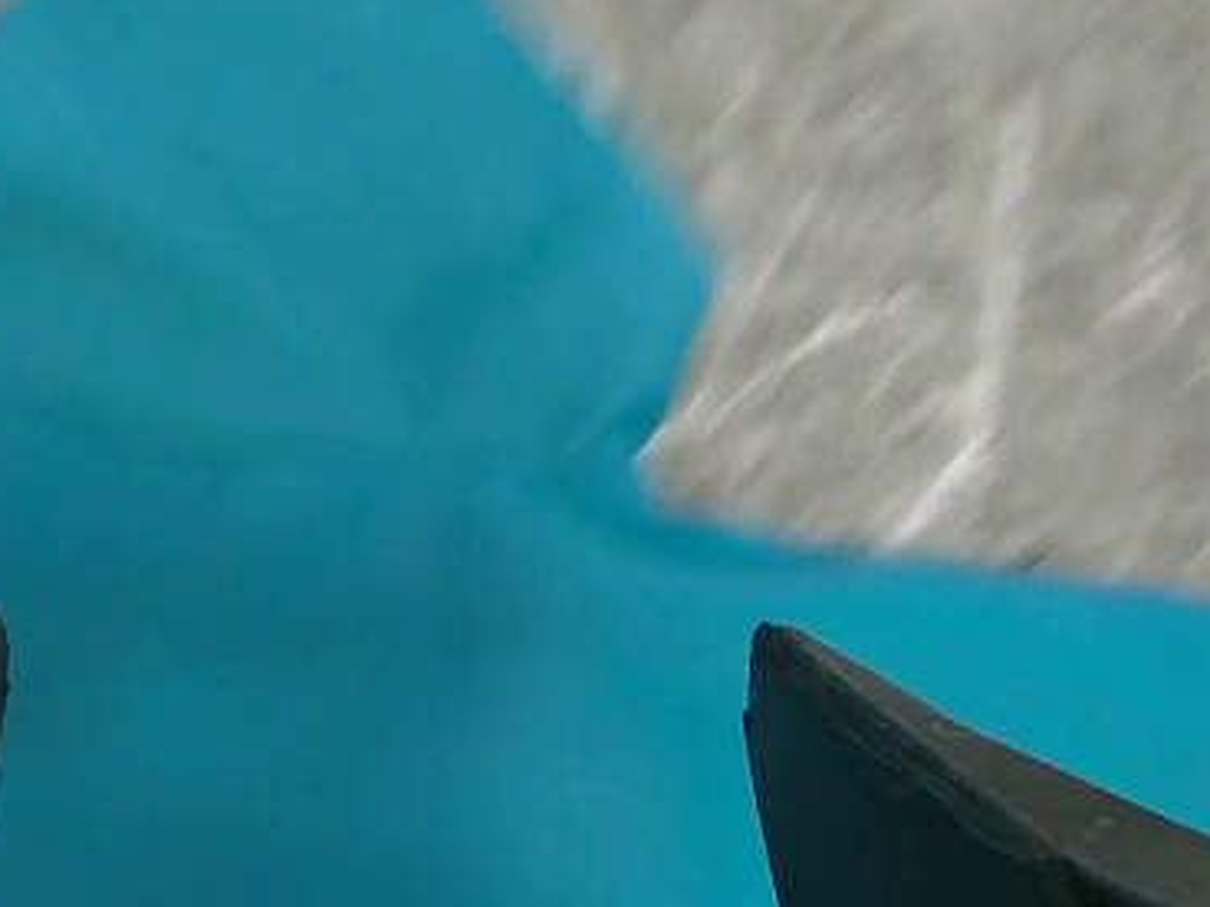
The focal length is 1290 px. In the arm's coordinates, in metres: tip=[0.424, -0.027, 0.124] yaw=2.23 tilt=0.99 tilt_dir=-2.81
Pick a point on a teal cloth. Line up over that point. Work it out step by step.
Teal cloth: at (225, 330)
Where the gripper would land: (154, 601)
Error right in the picture ≈ 0.012 m
Error up in the picture ≈ 0.051 m
Picture right, in the arm's axes = (cos(yaw), sin(yaw)) = (cos(2.23), sin(2.23)) = (-0.612, 0.790)
Picture up, in the arm's axes = (-sin(yaw), cos(yaw)) = (-0.790, -0.612)
Move = error right * picture right + error up * picture up = 0.012 * (-0.612, 0.790) + 0.051 * (-0.790, -0.612) = (-0.048, -0.022) m
Target = tip + move = (0.424, -0.027) + (-0.048, -0.022) = (0.376, -0.049) m
Distance to move = sqrt((-0.048)^2 + (-0.022)^2) = 0.053 m
Lined up to begin with (within 0.02 m)? 0.053 >= 0.02, so no
